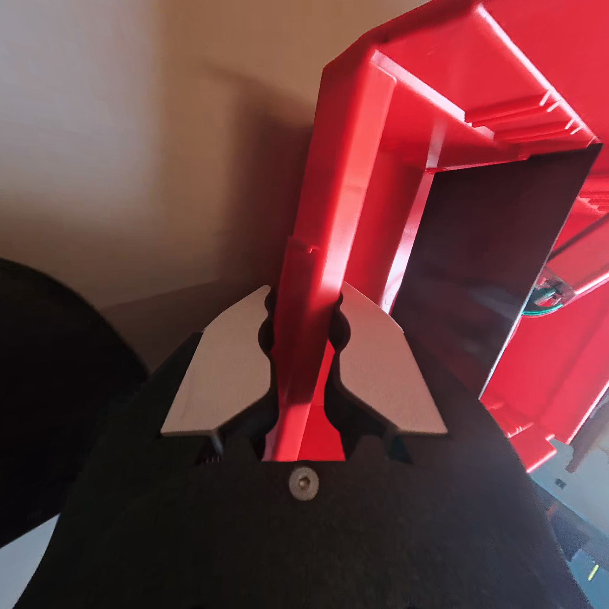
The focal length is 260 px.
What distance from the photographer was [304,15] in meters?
0.109

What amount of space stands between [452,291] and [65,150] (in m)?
0.198

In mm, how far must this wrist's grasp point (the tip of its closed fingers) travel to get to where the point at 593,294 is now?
288

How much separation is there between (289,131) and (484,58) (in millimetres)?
79

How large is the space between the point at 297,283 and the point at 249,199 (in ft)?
0.177

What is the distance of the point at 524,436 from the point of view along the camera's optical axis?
249 millimetres

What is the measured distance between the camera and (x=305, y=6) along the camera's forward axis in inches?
4.25

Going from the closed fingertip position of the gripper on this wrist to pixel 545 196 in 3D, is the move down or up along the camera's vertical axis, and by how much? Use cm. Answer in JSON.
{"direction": "up", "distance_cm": 4.4}

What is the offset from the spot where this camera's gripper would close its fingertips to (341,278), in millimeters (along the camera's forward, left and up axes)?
(-40, -16, 2)

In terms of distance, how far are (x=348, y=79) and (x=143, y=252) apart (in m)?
0.104

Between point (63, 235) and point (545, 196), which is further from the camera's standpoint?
point (545, 196)

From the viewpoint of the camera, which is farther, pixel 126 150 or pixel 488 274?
pixel 488 274

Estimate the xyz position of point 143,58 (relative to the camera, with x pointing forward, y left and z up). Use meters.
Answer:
(0.092, 0.058, 0.089)

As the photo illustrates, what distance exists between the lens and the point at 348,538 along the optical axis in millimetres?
43

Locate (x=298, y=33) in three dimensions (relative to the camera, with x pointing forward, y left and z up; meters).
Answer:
(0.111, 0.002, 0.117)

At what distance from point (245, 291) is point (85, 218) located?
7.4cm

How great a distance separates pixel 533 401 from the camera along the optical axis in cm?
26.8

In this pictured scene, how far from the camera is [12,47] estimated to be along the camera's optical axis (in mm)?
78

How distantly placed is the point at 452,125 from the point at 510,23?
0.048 meters

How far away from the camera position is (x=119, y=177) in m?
0.102

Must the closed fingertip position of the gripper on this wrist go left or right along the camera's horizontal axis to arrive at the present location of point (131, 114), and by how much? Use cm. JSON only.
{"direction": "left", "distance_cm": 6.5}

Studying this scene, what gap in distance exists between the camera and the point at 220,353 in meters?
0.085

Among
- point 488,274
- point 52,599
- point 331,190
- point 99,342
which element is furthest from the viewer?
point 488,274

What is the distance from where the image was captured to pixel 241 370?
7.8cm

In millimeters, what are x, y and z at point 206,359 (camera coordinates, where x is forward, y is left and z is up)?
(83, 32, -18)

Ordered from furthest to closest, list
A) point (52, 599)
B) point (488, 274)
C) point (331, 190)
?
point (488, 274) → point (331, 190) → point (52, 599)

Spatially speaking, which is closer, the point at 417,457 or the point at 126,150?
the point at 417,457
